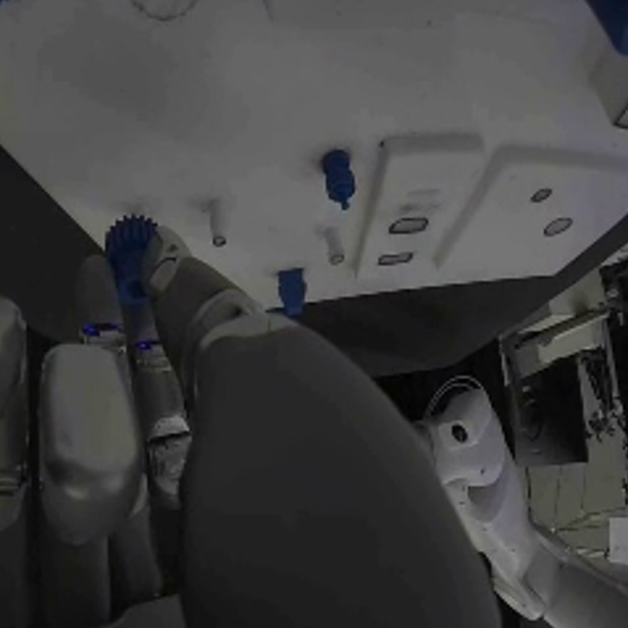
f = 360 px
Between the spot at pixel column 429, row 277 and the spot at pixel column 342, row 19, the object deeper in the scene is the spot at pixel column 429, row 277.
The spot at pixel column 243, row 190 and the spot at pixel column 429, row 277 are 18.7 cm apart.
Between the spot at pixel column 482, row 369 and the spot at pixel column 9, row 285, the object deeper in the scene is the spot at pixel column 482, row 369.
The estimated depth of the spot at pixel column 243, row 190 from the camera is 17.7 cm.
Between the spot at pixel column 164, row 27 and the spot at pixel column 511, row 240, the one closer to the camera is the spot at pixel column 164, row 27.
